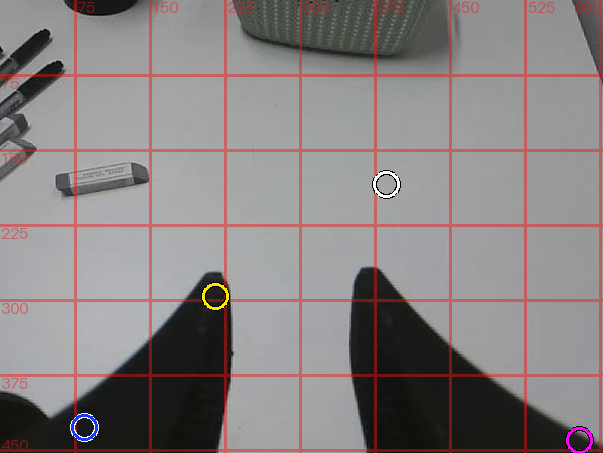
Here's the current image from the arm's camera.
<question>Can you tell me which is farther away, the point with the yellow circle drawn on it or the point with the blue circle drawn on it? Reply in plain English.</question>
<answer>the point with the yellow circle drawn on it</answer>
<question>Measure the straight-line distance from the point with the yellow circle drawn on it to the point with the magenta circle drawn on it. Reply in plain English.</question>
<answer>Just about 6.3 cm.</answer>
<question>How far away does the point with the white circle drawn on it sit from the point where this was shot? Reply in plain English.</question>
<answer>Depth: 41.2 cm.</answer>
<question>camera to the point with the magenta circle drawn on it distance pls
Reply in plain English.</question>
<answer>The camera is 6.6 cm from the point with the magenta circle drawn on it.</answer>
